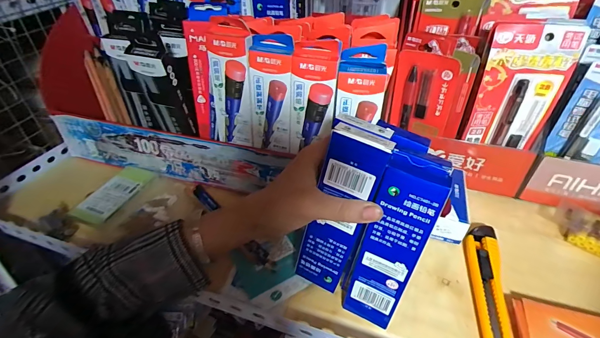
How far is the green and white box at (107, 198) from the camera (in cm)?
44.7
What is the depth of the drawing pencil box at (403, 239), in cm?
27.9
